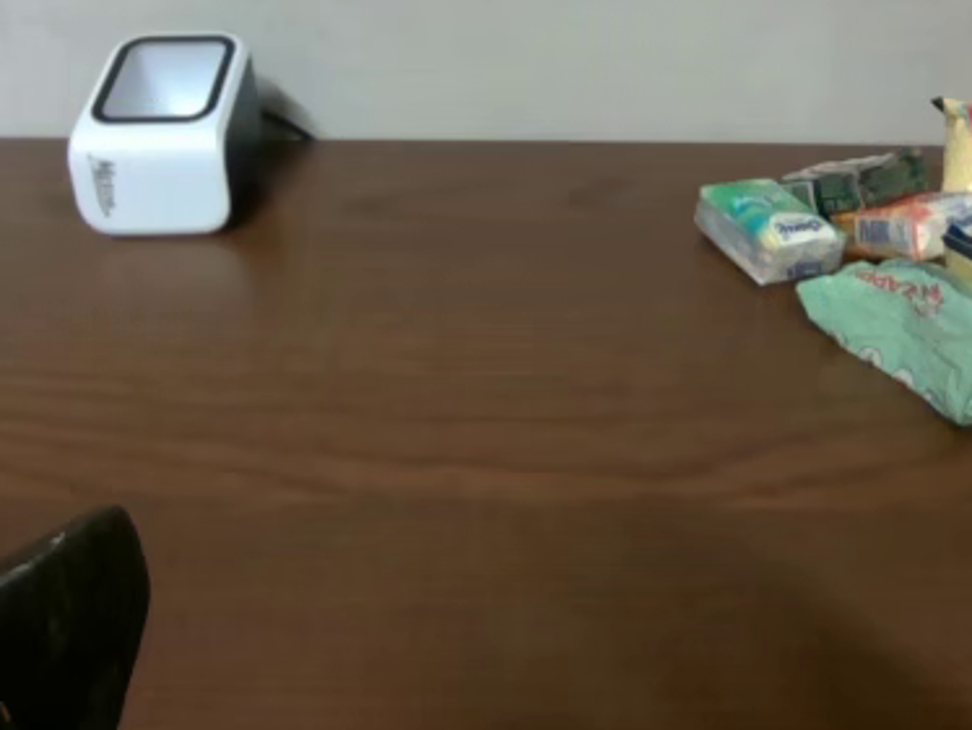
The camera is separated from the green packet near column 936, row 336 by 14 inches.
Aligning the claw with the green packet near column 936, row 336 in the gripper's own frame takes 6 inches to the right and 4 inches down.
